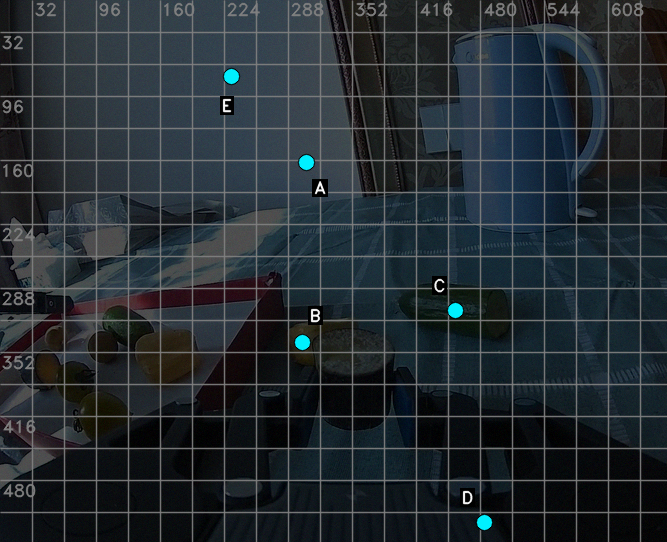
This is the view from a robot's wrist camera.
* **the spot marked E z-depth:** 76.5 cm
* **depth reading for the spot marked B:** 23.9 cm
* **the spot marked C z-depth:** 23.3 cm
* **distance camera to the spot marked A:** 76.4 cm
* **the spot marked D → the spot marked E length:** 90.3 cm
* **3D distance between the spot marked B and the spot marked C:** 10.0 cm
